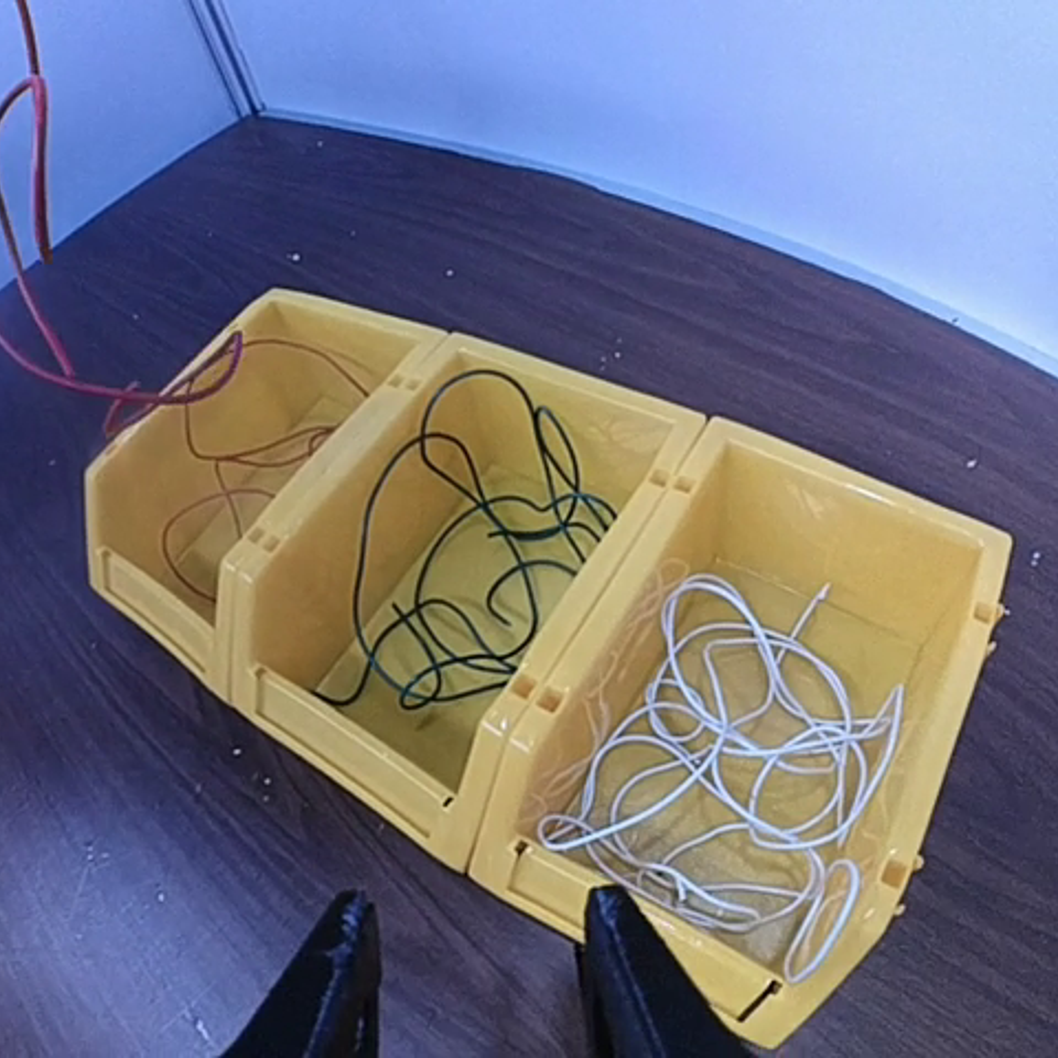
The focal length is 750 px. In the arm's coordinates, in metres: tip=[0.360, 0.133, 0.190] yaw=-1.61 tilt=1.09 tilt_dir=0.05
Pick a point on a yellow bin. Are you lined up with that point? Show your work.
Yellow bin: at (759, 512)
Going straight down, the gripper lands at: (577, 982)
Gap right in the picture ≈ 0.087 m
Gap up in the picture ≈ 0.157 m
Picture right, in the arm's axes = (cos(yaw), sin(yaw)) = (cos(-1.61), sin(-1.61)) = (-0.039, -0.999)
Picture up, in the arm's axes = (-sin(yaw), cos(yaw)) = (0.999, -0.039)
Move = gap right × picture right + gap up × picture up = 0.087 × (-0.039, -0.999) + 0.157 × (0.999, -0.039) = (0.153, -0.093) m
New position = tip + move = (0.360, 0.133) + (0.153, -0.093) = (0.513, 0.040) m
Distance to move = √(0.153² + (-0.093)²) = 0.179 m
Lined up (within 0.02 m)? 0.179 ≥ 0.02, so no
